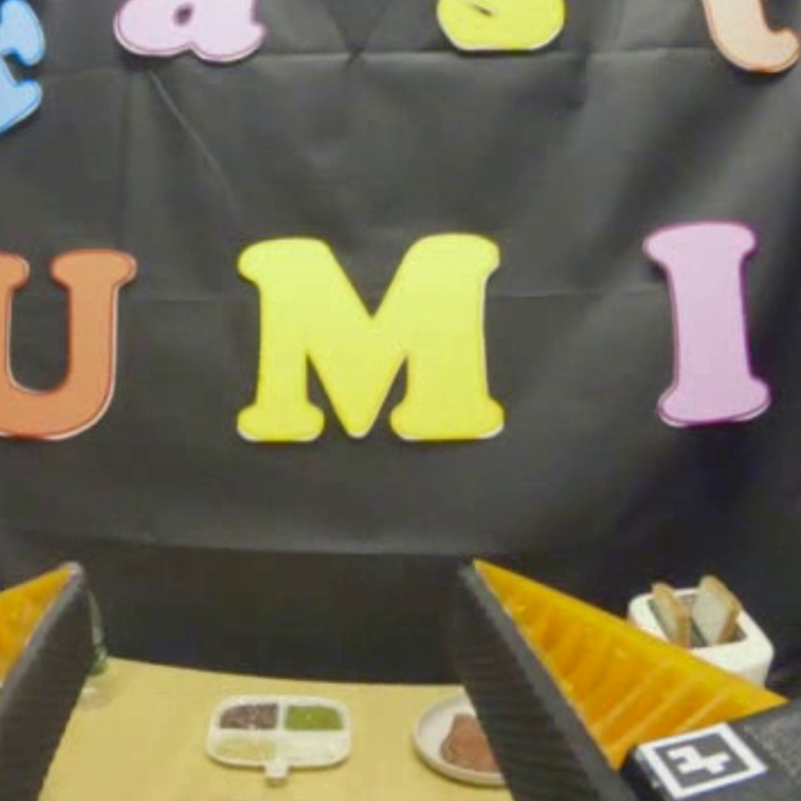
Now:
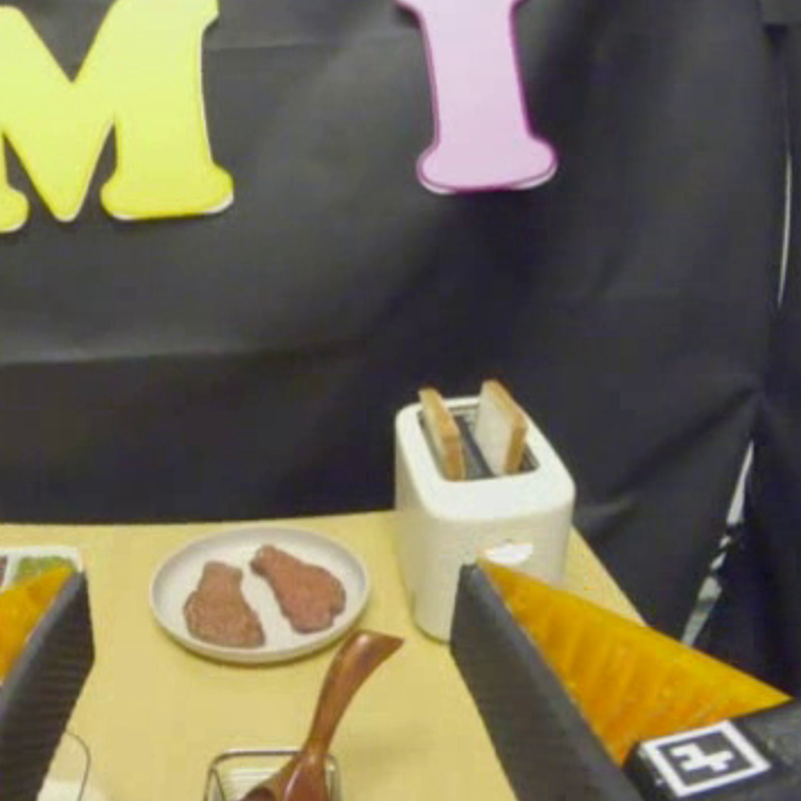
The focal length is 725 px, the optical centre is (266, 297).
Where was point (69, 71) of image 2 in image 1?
[369, 307]
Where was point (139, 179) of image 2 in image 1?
[424, 407]
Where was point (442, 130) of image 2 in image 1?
[680, 373]
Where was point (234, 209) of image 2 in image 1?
[503, 436]
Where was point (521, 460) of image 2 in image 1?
[732, 633]
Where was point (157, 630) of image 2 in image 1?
[419, 762]
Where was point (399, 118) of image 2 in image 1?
[646, 362]
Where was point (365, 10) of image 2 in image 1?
[622, 264]
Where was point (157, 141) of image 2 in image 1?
[442, 375]
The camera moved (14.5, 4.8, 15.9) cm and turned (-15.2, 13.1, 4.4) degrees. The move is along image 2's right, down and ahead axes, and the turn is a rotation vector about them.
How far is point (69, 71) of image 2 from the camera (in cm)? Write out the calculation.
Match in image 1: (369, 307)
Lens distortion: too large to triangulate
Depth ≈ 79.3 cm
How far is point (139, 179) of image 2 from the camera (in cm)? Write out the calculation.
Match in image 1: (424, 407)
Lens distortion: too large to triangulate
Depth ≈ 81.5 cm
